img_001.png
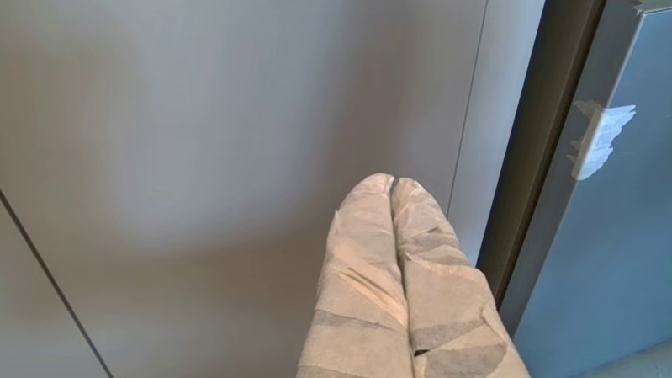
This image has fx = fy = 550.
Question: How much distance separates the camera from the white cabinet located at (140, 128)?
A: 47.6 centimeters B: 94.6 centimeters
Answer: A

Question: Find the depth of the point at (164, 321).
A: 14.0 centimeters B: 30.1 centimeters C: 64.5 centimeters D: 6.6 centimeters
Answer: C

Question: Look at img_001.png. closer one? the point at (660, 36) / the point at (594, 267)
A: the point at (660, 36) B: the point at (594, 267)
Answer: A

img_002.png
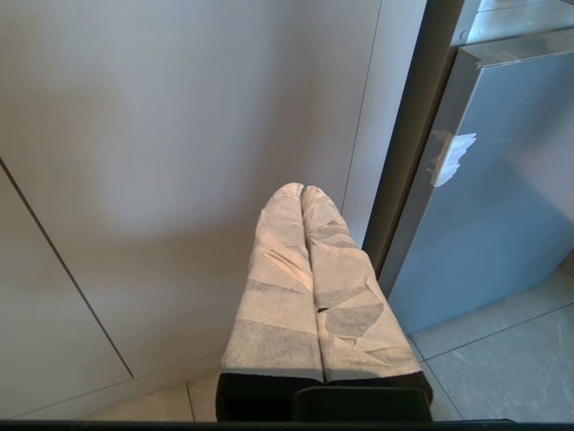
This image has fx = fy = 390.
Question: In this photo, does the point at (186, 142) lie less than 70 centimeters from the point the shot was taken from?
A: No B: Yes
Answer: B

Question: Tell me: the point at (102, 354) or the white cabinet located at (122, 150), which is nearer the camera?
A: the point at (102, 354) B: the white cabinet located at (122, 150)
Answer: B

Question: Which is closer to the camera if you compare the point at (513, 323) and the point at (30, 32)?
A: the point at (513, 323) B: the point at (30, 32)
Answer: B

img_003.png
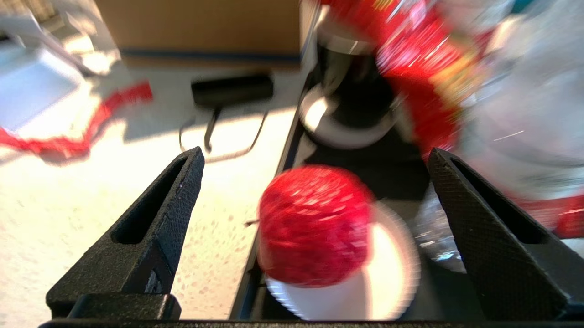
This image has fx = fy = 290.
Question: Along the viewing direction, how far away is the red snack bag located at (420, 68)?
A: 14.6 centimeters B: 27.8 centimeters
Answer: B

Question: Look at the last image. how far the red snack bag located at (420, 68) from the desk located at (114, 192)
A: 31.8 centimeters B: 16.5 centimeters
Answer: A

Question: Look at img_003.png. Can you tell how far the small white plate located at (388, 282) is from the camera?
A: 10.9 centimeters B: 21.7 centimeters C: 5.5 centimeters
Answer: B

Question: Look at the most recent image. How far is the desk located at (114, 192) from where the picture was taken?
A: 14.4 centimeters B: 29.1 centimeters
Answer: B

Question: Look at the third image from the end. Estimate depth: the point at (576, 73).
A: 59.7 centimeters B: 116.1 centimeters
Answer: A

